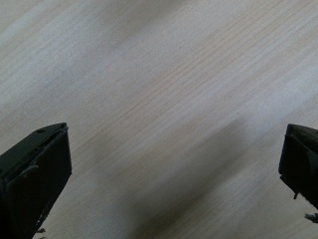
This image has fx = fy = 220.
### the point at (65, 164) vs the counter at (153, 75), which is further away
the counter at (153, 75)

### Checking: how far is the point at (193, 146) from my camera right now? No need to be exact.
12 cm

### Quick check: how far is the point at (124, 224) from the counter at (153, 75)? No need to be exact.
8 cm

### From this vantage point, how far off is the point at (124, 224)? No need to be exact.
12 cm

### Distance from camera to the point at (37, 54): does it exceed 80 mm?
yes

